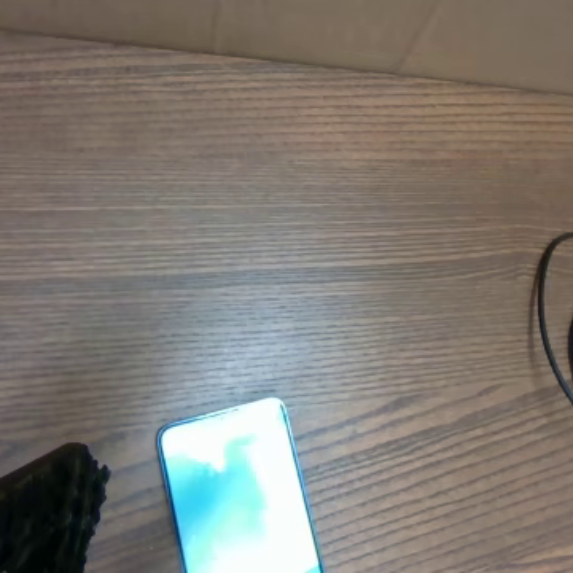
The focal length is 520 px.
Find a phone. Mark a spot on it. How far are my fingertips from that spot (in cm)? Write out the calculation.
Where the fingertips would meet: pixel (344, 470), depth: about 9.5 cm
Phone: pixel (229, 462), depth: about 30.0 cm
Forward = object depth - fingertip depth = 30.0 - 9.5 = 20.5 cm
Right of the fingertips: about -6.9 cm
Down from the fingertips: about 6.8 cm
Straight-line distance = sqrt(forward^2 + right^2 + down^2) = sqrt(20.5^2 + (-6.9)^2 + 6.8^2) = 22.7 cm
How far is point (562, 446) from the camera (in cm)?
38.7
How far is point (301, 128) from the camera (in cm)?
38.2
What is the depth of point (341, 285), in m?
0.361
